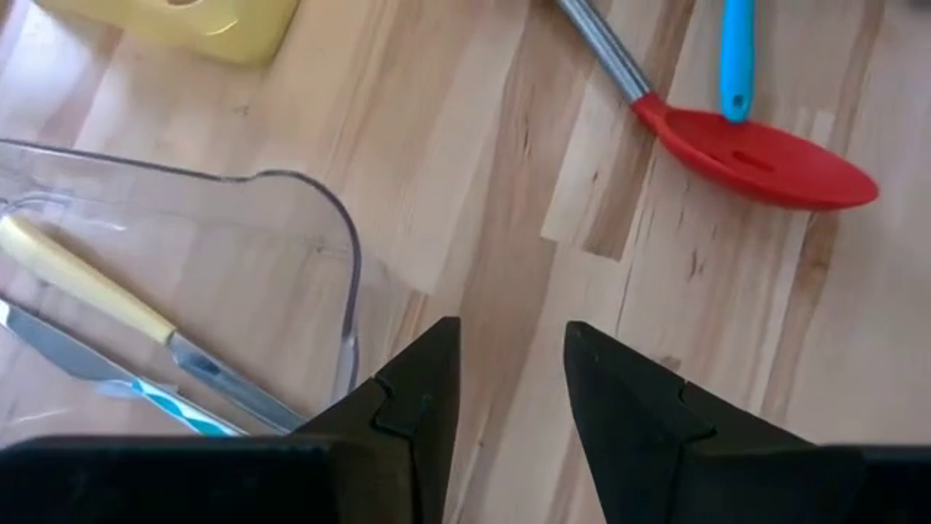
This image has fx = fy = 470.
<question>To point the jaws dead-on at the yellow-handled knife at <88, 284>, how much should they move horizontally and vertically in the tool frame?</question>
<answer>20.8 cm to the left, then 3.6 cm down</answer>
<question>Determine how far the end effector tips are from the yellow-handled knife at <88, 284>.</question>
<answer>24.6 cm</answer>
